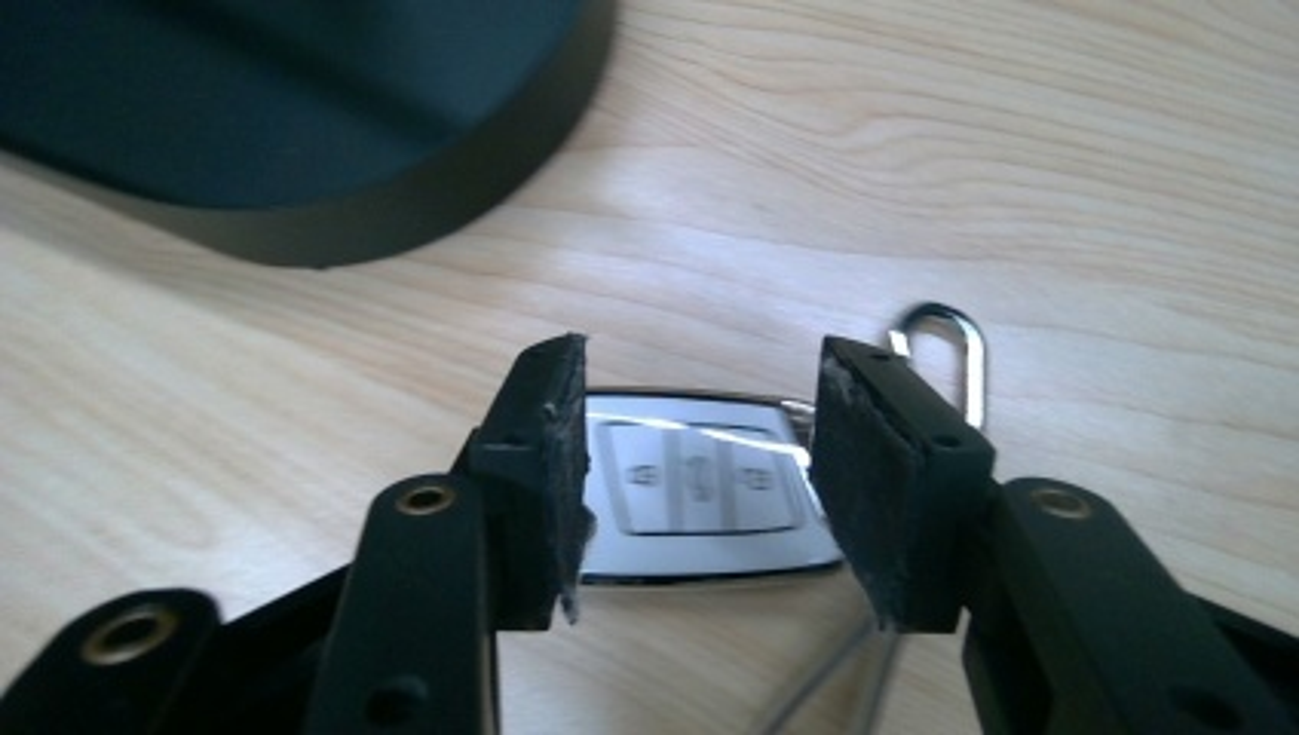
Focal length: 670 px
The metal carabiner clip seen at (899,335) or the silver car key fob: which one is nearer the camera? silver car key fob
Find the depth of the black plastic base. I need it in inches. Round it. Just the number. 7
